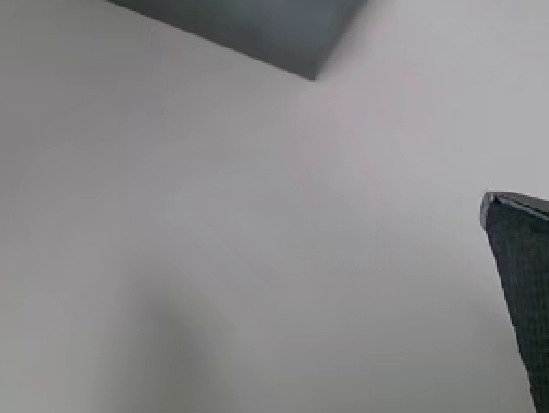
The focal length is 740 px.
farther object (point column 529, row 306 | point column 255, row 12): point column 255, row 12
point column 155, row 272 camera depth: 187 millimetres
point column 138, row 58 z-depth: 241 millimetres
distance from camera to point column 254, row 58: 251 millimetres
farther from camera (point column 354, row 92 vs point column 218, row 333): point column 354, row 92
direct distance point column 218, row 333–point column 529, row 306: 95 millimetres
